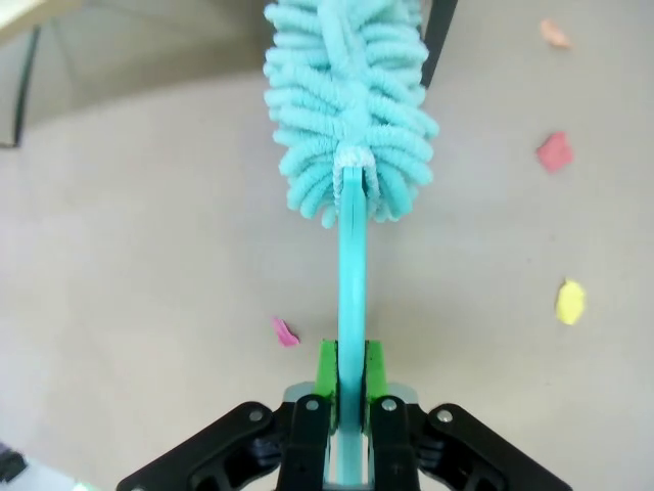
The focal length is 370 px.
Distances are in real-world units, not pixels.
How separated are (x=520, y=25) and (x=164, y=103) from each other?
293 mm

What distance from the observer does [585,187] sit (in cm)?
22.8

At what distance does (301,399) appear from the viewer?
0.349 feet

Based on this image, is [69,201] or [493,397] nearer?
[493,397]

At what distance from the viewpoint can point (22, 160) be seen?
287 mm

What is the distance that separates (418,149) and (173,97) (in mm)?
222

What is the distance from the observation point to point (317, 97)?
0.129 m

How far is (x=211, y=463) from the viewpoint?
83mm

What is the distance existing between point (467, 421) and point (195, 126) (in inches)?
10.33

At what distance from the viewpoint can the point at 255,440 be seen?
9.4cm

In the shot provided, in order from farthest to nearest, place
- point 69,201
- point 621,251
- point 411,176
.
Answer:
point 69,201
point 621,251
point 411,176

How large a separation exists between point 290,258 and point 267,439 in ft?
0.562

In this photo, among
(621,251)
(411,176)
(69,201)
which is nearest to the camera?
(411,176)

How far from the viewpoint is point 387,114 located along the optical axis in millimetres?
127

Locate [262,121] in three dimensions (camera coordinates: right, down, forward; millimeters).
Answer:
(-46, -96, 254)

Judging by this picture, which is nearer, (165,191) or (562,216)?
(562,216)

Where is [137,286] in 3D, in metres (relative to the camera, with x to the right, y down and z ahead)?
(-0.155, 0.028, 0.278)

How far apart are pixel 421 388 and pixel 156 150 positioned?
0.901 ft

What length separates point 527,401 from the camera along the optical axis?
24.7cm

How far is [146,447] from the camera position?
11.51 inches

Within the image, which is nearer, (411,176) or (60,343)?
(411,176)

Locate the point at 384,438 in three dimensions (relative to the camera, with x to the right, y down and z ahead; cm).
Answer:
(1.6, 5.0, 9.1)

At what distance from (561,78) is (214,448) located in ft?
1.034
